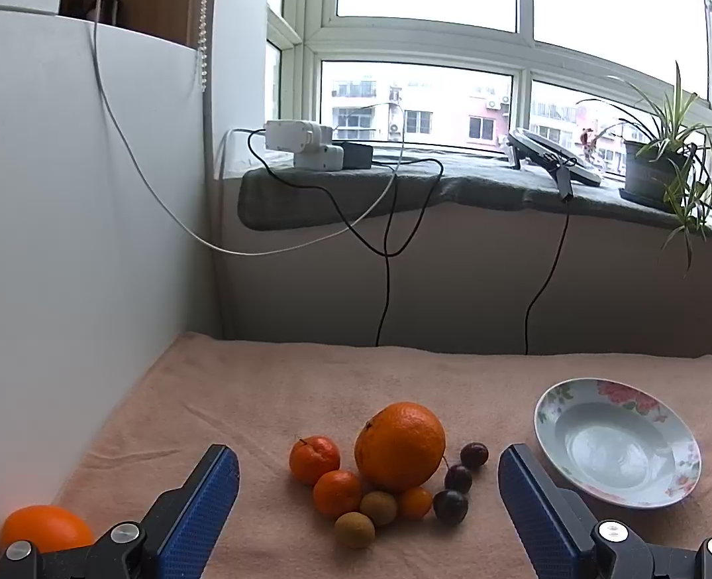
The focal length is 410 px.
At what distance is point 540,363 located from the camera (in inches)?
18.37

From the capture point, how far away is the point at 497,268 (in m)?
0.586

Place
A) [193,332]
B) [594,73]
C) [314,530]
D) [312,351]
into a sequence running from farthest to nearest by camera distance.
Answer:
[594,73] > [193,332] > [312,351] > [314,530]

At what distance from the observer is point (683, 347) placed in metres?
0.615

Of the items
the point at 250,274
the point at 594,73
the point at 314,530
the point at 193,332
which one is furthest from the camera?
the point at 594,73

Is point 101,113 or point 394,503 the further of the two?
point 101,113

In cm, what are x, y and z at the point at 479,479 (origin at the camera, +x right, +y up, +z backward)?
(10.3, -15.6, -30.0)

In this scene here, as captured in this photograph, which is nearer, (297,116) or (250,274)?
(250,274)

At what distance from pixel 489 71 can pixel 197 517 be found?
1.423 m

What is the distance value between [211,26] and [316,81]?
0.778 m

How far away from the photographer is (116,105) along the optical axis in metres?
0.326

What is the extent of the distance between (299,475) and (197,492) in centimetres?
22.8

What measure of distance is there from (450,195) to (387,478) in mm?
405

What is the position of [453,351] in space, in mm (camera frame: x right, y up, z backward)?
(155, -97, -631)

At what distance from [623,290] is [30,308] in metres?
0.781

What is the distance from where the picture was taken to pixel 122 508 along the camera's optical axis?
0.250 meters

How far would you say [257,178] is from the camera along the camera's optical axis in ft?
1.878

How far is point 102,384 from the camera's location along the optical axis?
0.333 m

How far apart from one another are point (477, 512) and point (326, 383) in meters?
0.212

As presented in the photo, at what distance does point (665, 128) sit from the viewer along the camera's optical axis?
57.6 centimetres

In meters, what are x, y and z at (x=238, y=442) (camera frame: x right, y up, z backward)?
(-0.106, -0.135, -0.336)

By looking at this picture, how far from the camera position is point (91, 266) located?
1.049ft
